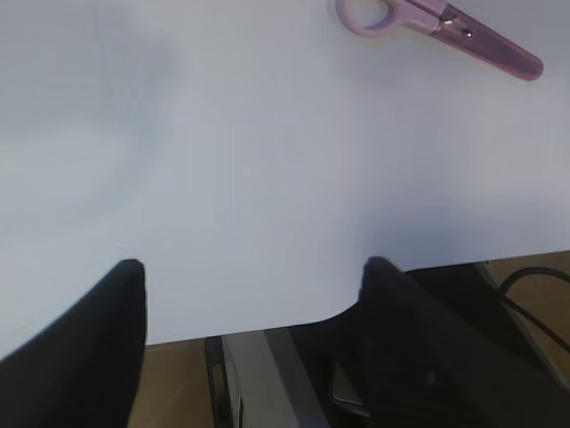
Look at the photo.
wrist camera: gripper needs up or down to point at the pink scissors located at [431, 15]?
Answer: Up.
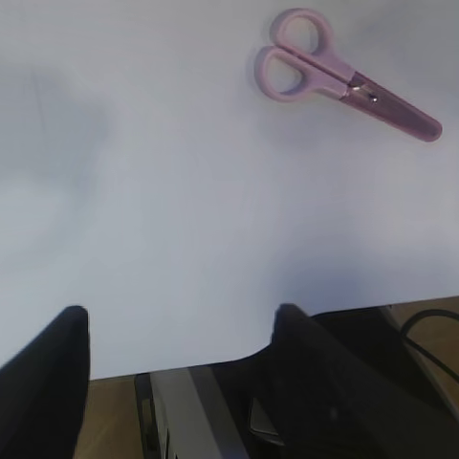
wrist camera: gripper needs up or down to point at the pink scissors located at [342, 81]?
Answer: Up.
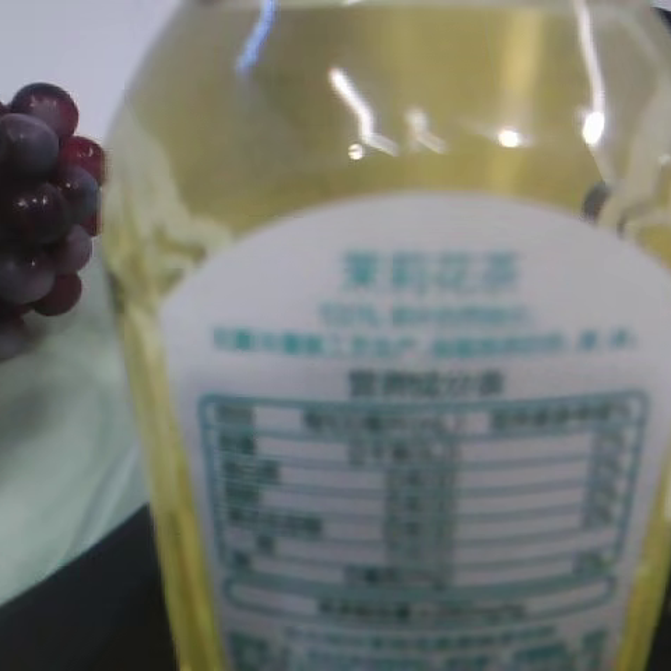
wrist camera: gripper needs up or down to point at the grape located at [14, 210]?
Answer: Up.
